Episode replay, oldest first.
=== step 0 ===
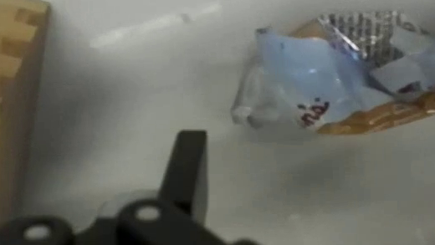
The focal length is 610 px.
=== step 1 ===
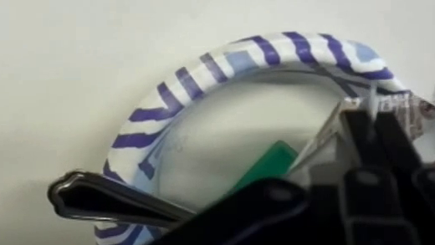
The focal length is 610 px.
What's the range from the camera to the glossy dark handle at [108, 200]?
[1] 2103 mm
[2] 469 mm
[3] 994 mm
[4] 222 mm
4

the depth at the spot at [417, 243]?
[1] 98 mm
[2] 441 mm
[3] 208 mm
1

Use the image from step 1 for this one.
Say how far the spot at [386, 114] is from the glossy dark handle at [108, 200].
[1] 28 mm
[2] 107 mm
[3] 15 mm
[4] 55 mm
2

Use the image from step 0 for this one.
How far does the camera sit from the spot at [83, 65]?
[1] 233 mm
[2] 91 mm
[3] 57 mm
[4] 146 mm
1

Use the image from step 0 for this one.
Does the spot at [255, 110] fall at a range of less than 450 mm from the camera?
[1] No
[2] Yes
2

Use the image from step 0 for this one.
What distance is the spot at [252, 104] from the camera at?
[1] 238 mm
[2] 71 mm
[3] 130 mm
1

